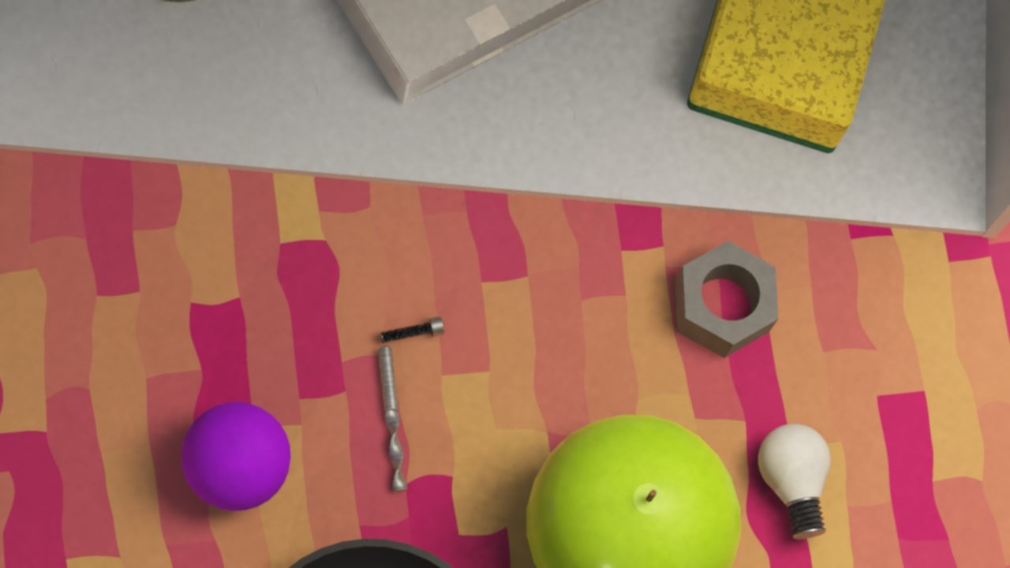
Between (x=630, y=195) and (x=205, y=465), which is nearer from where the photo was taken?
(x=205, y=465)

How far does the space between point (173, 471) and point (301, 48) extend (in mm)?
187

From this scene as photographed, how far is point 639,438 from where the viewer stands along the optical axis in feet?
3.478

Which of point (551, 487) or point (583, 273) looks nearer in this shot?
point (551, 487)

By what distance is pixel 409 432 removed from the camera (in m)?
1.123

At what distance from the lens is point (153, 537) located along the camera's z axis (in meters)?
1.099

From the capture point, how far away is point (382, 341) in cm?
112.9

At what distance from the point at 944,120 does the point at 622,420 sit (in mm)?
218

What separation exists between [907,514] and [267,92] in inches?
12.41

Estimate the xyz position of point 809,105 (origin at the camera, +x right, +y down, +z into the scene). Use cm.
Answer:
(12.5, -7.3, 114.2)

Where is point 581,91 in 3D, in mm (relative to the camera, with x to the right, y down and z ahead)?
(32, -81, 1170)

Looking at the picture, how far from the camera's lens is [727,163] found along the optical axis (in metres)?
1.168

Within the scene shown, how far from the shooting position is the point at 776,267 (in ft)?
3.813

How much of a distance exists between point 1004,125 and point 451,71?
231 millimetres

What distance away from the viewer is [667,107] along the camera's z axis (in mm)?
1172

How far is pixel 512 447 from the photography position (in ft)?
3.695

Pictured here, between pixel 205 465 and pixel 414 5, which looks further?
pixel 414 5
